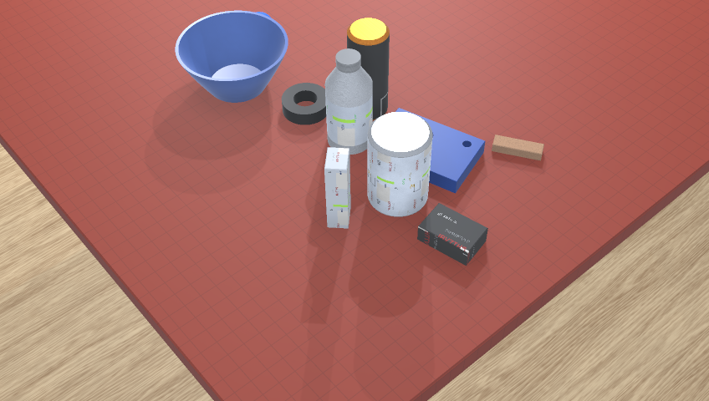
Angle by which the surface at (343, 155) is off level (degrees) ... 1
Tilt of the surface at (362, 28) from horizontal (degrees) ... 0
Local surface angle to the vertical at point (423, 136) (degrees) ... 89
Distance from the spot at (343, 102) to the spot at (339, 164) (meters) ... 0.118
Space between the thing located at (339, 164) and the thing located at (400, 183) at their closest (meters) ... 0.023
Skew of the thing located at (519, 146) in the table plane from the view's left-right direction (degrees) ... 17
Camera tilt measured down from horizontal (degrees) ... 48
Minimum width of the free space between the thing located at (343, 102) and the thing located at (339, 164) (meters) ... 0.089
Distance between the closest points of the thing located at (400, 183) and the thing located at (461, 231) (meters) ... 0.021
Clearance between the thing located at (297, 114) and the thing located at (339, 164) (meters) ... 0.148
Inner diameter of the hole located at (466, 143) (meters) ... 0.012
